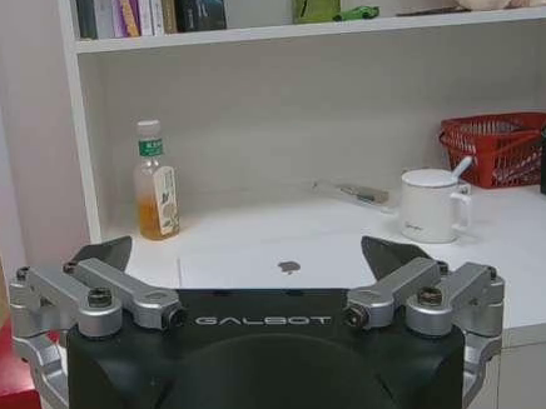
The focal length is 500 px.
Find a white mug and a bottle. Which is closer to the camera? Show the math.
White mug: at (436, 204), depth ≈ 73.5 cm
Bottle: at (154, 176), depth ≈ 81.6 cm
Compare the depths: 73.5 < 81.6
Answer: white mug
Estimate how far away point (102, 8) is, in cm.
82.0
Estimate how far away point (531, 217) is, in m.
0.82
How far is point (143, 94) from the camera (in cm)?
101.6
